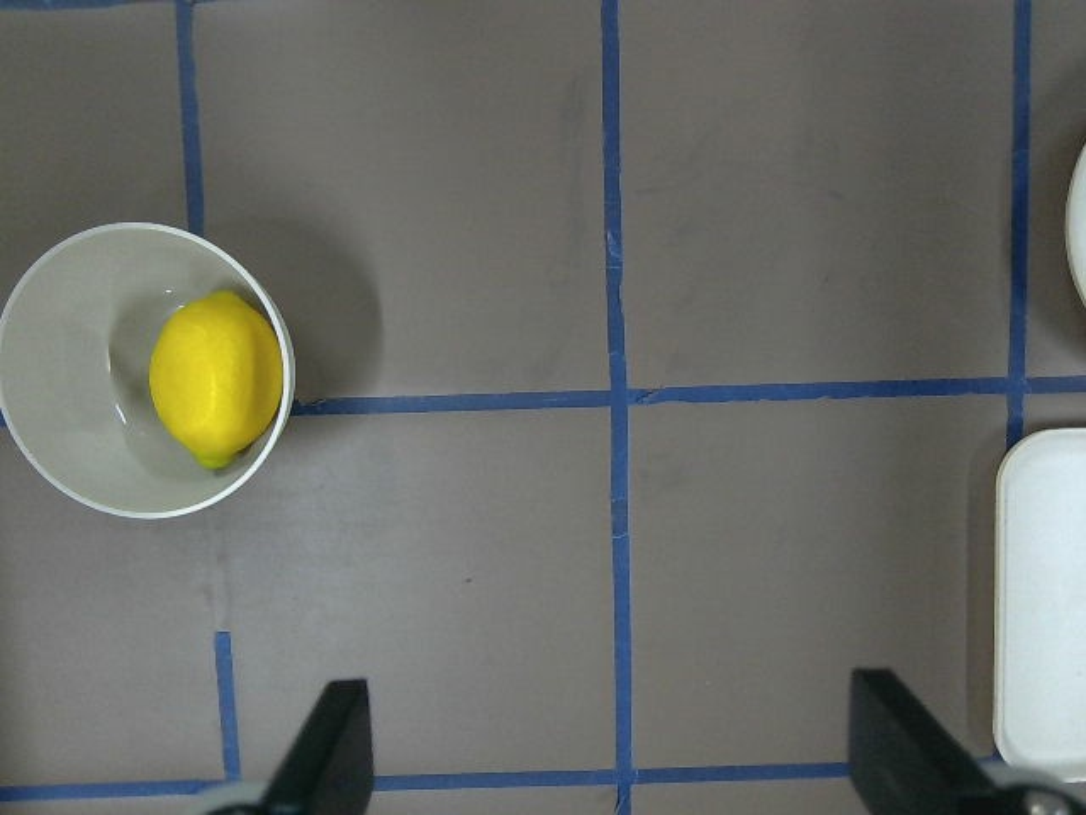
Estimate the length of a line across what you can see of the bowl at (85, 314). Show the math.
True size ~ 14.9 cm
Edges: (146, 224), (146, 517)
Size in the image = 517 - 224 = 293 px
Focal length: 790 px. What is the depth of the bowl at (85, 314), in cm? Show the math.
Depth = focal length * true size / size in the image = 790 * 14.9 / 293 = 40.2 cm
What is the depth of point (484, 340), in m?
0.47
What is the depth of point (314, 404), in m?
0.47
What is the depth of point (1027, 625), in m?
0.48
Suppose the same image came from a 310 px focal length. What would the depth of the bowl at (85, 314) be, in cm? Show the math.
Depth = focal length * true size / size in the image = 310 * 14.9 / 293 = 15.8 cm
